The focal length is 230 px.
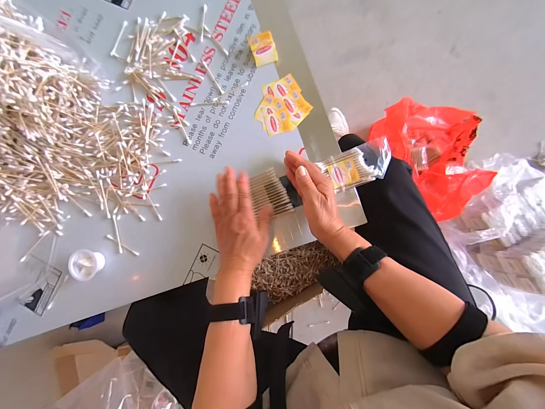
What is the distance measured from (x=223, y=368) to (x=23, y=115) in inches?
19.35

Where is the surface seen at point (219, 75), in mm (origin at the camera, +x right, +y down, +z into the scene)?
(-99, -240, 434)

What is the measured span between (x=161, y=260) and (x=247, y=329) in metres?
0.216

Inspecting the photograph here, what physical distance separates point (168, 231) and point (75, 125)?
265 millimetres

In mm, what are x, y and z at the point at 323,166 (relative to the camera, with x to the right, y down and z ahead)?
(87, -64, 396)

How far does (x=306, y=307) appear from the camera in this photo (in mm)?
851

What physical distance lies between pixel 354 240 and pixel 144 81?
46.9cm

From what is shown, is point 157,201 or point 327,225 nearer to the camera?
point 327,225

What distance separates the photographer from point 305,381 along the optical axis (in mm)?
304

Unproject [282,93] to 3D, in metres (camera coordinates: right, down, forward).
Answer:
(0.018, -0.199, 0.418)

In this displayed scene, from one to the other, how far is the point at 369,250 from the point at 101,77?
539 millimetres

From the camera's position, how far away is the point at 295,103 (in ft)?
1.366

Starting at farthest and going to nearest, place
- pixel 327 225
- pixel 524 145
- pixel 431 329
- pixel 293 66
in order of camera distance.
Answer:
pixel 524 145
pixel 293 66
pixel 327 225
pixel 431 329

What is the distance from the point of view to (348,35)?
866mm

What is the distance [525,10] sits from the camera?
0.788 metres

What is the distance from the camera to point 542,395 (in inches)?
6.59

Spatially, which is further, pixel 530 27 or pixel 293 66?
pixel 530 27

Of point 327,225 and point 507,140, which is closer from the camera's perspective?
point 327,225

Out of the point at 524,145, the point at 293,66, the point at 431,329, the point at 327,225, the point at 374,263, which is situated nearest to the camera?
the point at 431,329

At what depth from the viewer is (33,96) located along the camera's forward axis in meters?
0.366

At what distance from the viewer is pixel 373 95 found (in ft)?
2.810

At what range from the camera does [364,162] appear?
1.268ft

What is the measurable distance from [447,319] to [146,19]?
666 mm
